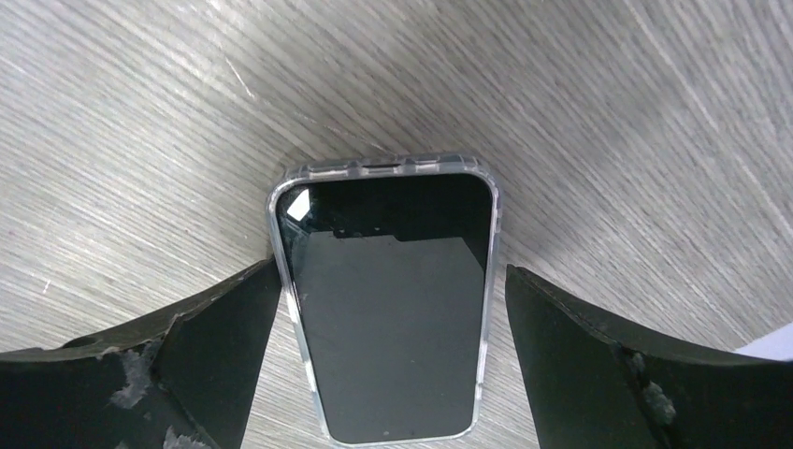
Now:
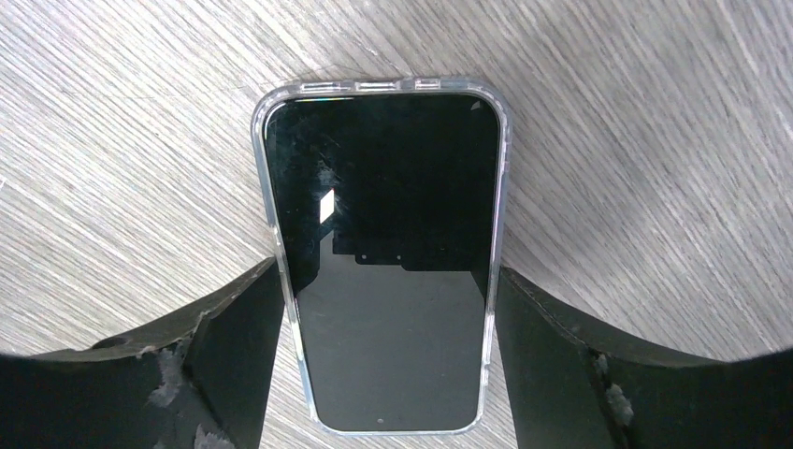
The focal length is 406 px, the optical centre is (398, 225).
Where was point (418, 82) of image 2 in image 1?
[418, 165]
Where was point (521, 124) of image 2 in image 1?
[515, 190]
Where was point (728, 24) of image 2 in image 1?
[691, 96]
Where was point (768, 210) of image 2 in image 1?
[734, 234]
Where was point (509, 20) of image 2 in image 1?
[498, 110]
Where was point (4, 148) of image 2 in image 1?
[49, 254]
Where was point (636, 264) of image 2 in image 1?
[623, 287]
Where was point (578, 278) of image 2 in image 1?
hidden
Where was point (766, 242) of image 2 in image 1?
[734, 258]
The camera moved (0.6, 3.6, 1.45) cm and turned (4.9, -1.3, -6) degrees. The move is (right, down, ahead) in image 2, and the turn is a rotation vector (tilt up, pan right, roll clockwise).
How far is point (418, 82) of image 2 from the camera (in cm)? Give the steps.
Same point in image 1: (418, 165)
Lens distortion: small
Without the rotation = (418, 165) rotated by (-4.9, 1.3, 6) degrees = (431, 203)
Disparity in y = 203 - 82 = 121 px
Pixels from centre = 203 - 225 = -22 px
Depth = (focal length · move down - pixels from centre · move ahead) / disparity = (406 · 3.6 - (-22) · 1.45) / 121 = (1461.6 - (-31.9)) / 121 = 1493.5 / 121 = 12.3 cm
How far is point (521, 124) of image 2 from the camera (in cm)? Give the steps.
Same point in image 1: (515, 190)
Lens distortion: small
Without the rotation = (515, 190) rotated by (-4.9, 1.3, 6) degrees = (526, 238)
Disparity in y = 238 - 124 = 114 px
Pixels from centre = 238 - 225 = 13 px
Depth = (focal length · move down - pixels from centre · move ahead) / disparity = (406 · 3.6 - 13 · 1.45) / 114 = (1461.6 - 18.85) / 114 = 1442.75 / 114 = 12.7 cm
